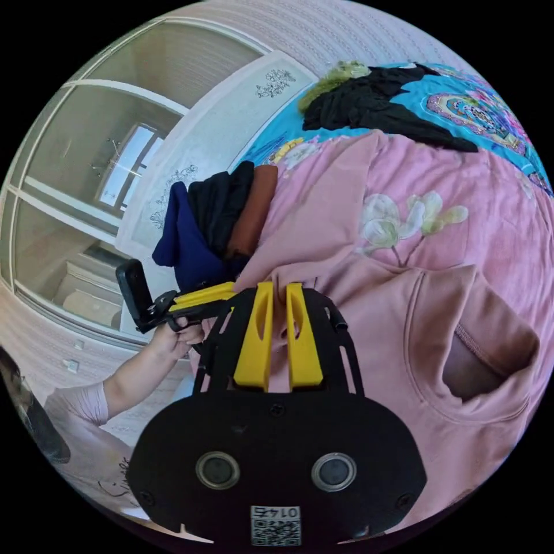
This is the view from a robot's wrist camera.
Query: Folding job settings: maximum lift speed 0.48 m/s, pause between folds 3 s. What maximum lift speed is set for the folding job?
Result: 0.48 m/s
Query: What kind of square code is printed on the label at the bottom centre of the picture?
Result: A QR code
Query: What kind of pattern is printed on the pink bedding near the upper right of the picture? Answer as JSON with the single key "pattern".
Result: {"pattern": "floral"}
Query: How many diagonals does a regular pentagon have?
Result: A regular pentagon has five diagonals.
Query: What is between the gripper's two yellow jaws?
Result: Pink garment fabric
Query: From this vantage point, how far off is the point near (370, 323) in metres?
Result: 0.138
